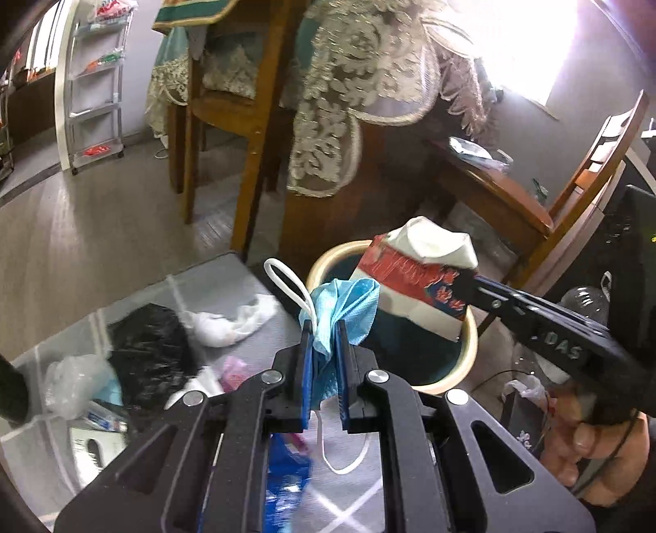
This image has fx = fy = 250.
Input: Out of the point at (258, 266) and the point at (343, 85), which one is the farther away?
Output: The point at (258, 266) is farther.
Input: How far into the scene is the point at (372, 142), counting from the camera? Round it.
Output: 32 cm from the camera.
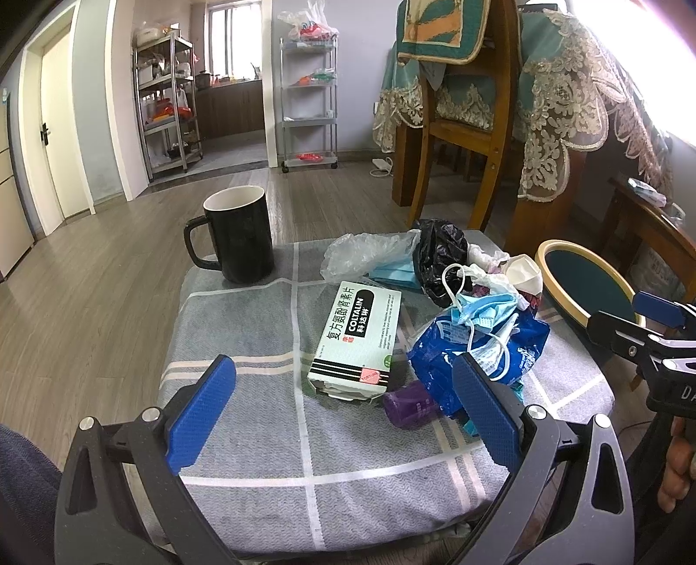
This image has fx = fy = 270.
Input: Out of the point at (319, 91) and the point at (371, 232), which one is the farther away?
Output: The point at (319, 91) is farther.
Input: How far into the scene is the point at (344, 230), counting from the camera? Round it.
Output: 94 cm from the camera.
